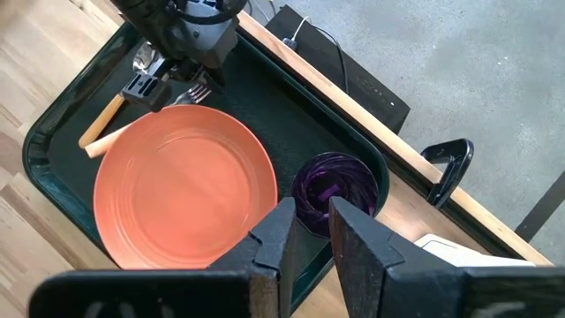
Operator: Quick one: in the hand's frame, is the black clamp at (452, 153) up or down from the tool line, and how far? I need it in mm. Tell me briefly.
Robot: Go 75 mm down.
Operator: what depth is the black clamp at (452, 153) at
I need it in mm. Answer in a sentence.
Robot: The z-distance from the camera to the black clamp at (452, 153) is 393 mm.
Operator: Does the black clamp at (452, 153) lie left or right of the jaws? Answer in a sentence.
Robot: With respect to the fingers, the black clamp at (452, 153) is located on the right.
